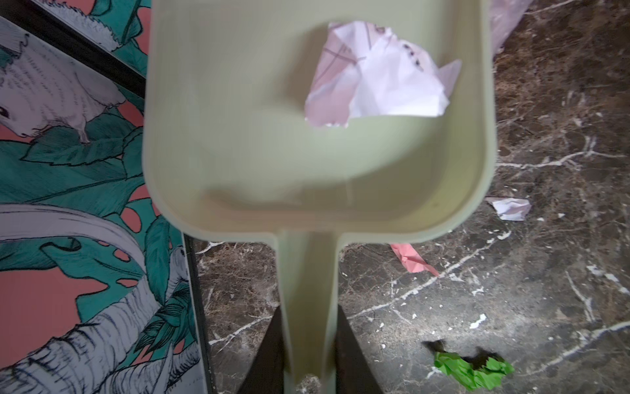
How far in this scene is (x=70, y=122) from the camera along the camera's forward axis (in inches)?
14.05

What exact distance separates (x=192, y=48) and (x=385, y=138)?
84 millimetres

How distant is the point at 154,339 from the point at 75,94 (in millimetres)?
417

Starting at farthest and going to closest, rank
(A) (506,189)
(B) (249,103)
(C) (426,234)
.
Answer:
(A) (506,189)
(B) (249,103)
(C) (426,234)

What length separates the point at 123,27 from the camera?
39.5 centimetres

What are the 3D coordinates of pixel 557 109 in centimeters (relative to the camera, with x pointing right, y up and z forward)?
(41.1, 12.5, 36.4)

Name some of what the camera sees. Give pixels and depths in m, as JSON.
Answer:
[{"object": "crumpled white scrap", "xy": [379, 85], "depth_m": 0.077}, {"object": "pale green dustpan", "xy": [238, 136], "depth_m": 0.090}]

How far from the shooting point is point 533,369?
1.082 ft

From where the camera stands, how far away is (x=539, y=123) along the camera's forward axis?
14.41 inches

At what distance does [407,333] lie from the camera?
36.7 cm

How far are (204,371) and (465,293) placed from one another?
0.527 meters

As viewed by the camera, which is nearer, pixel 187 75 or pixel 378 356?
pixel 187 75

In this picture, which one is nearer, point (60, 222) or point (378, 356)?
point (60, 222)

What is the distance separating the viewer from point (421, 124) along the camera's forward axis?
0.269 ft

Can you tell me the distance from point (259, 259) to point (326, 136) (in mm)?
388

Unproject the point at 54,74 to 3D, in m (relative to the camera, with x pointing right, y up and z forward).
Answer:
(-0.409, 0.174, 0.355)

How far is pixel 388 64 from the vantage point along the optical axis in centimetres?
7.6

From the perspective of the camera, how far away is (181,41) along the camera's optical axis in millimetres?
87
